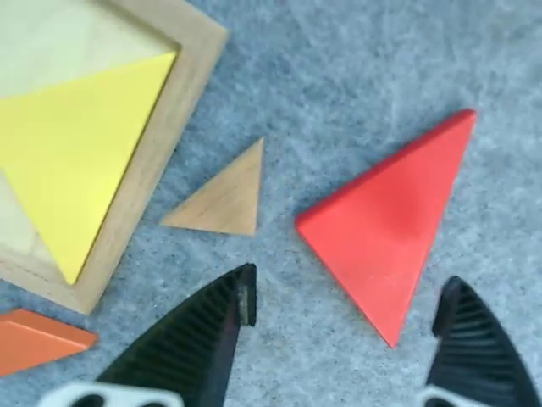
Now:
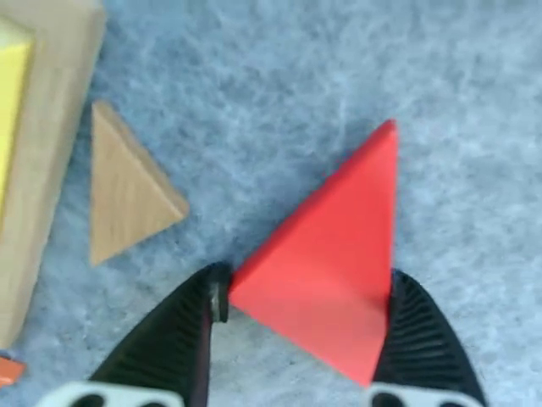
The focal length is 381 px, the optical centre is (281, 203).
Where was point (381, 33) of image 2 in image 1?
[424, 55]
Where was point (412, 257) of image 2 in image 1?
[439, 231]
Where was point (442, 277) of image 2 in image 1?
[464, 251]
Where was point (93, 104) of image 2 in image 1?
[204, 102]
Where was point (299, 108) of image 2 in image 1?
[360, 108]
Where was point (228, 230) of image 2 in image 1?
[292, 206]
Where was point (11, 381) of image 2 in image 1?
[85, 347]
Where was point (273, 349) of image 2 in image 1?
[319, 317]
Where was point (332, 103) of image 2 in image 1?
[385, 104]
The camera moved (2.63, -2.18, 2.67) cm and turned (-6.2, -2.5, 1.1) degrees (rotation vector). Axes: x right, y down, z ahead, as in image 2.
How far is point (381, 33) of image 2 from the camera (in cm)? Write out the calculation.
In image 1: (424, 55)
Lens distortion: small
Corrected for the turn = (424, 55) rotated by (6.2, 2.5, -1.1) degrees = (448, -1)
Shift in x = 448 − 381 = 67 px
Pixels from centre = 448 − 281 = 167 px
Depth = (focal length × move right − pixels from centre × move ahead) ÷ shift = (381 × 2.63 − 167 × 2.67) ÷ 67 = (1002.03 − 445.89) ÷ 67 = 556.14 ÷ 67 = 8.3 cm
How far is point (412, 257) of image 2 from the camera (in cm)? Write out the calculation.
In image 1: (439, 231)
Lens distortion: small
Corrected for the turn = (439, 231) rotated by (6.2, 2.5, -1.1) degrees = (459, 187)
Shift in y = 187 − 257 = -70 px
Pixels from centre = 187 − 203 = -16 px
Depth = (focal length × move down − pixels from centre × move ahead) ÷ shift = (381 × (-2.18) − (-16) × 2.67) ÷ (-70) = (-830.58 − (-42.72)) ÷ (-70) = -787.86 ÷ (-70) = 11.3 cm
